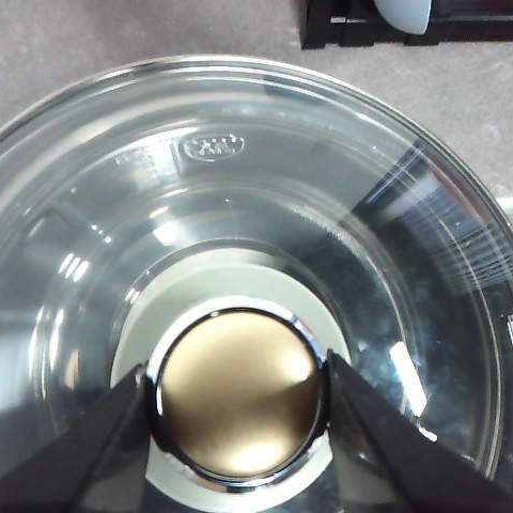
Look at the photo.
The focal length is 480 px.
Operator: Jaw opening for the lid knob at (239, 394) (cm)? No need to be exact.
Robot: 4 centimetres
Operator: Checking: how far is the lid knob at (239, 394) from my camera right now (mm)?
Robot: 112 millimetres
